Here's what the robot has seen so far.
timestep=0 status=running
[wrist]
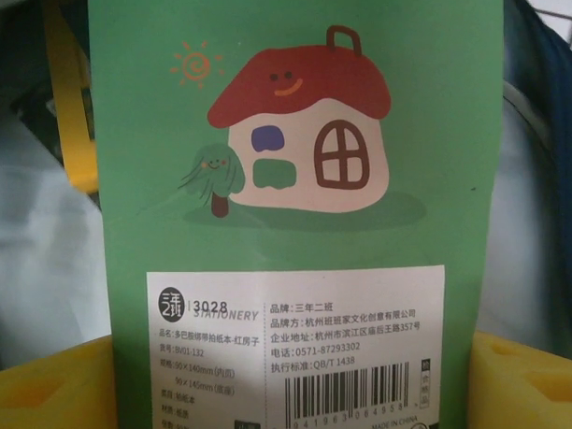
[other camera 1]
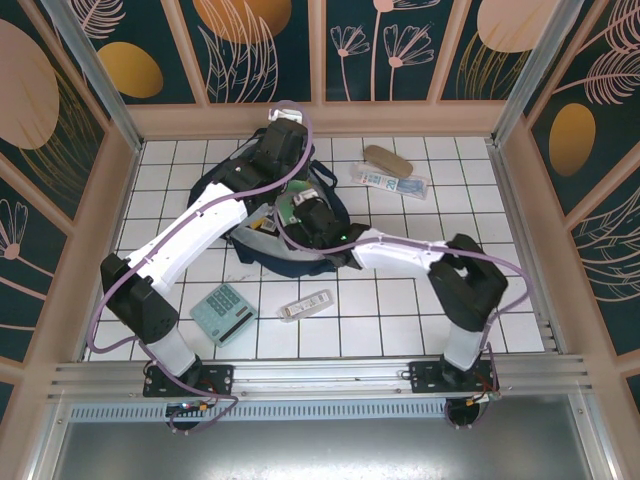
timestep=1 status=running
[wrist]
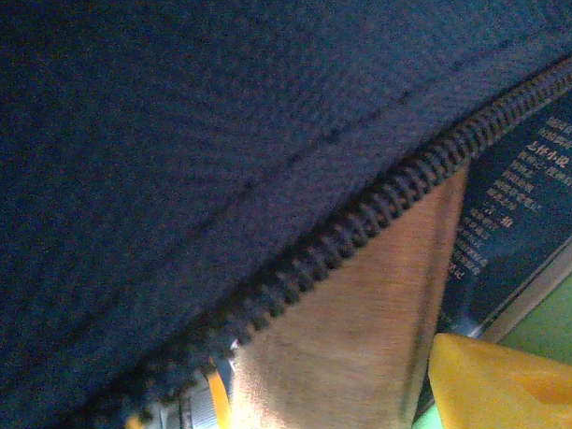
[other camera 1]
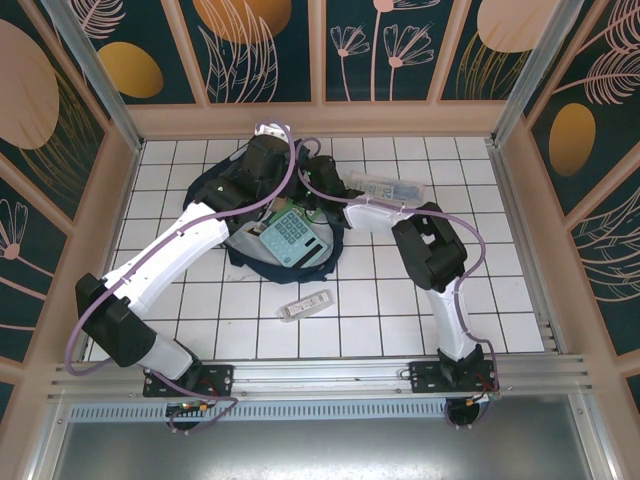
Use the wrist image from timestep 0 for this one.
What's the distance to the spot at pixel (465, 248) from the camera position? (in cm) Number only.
8.9
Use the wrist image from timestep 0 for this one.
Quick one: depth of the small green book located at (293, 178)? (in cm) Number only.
8.2
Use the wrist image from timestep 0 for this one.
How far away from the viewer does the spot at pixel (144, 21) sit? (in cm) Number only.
8.4
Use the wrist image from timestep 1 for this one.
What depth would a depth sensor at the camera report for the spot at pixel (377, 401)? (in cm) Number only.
9.6
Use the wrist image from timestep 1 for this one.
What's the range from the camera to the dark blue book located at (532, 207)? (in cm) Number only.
9.4
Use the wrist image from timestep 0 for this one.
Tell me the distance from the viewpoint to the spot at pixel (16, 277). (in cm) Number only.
18.1
